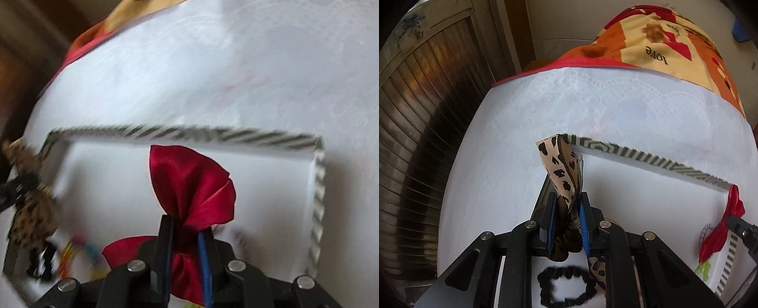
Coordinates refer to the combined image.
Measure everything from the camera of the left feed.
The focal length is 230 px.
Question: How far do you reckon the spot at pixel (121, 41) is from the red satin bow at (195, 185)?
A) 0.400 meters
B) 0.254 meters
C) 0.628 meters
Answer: B)

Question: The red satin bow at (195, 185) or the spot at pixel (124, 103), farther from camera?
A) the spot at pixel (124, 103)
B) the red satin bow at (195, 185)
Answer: A)

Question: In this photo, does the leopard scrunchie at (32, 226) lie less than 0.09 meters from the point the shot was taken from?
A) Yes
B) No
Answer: B)

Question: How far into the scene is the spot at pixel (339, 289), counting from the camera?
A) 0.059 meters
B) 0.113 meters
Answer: B)

